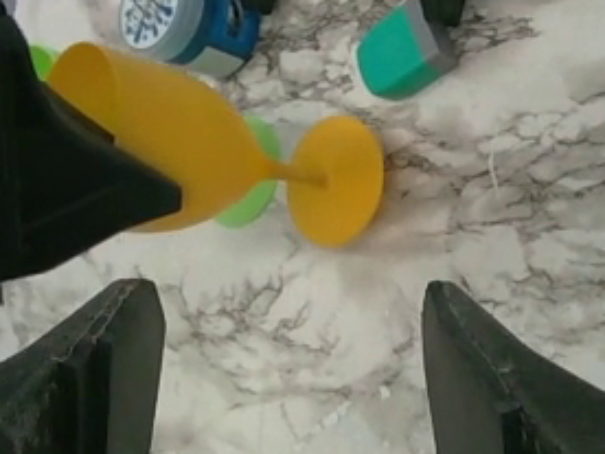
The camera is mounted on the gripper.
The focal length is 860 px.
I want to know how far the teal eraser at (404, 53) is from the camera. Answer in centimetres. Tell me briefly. The teal eraser at (404, 53) is at a depth of 47.6 cm.
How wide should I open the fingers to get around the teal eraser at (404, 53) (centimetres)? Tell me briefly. Measured across, the teal eraser at (404, 53) comes to 5.5 cm.
